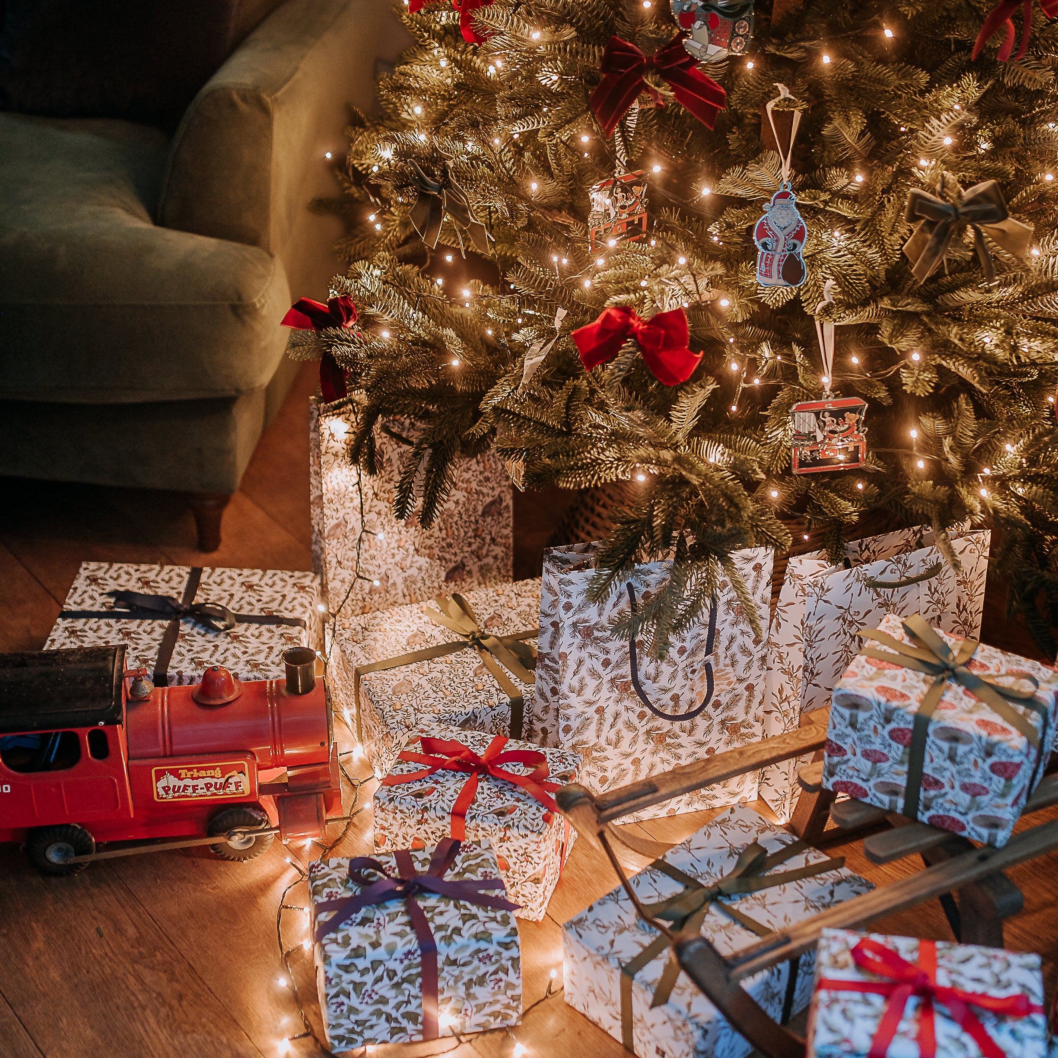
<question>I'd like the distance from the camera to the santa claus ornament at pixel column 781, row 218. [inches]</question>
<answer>I'd estimate 65 in.</answer>
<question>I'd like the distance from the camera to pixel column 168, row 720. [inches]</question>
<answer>I'd estimate 70 in.</answer>
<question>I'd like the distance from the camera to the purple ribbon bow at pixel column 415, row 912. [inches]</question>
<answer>I'd estimate 62 in.</answer>
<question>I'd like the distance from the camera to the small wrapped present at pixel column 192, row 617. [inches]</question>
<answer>I'd estimate 79 in.</answer>
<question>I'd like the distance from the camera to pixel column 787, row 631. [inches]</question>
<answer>I'd estimate 72 in.</answer>
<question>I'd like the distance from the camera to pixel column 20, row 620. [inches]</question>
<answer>I'd estimate 87 in.</answer>
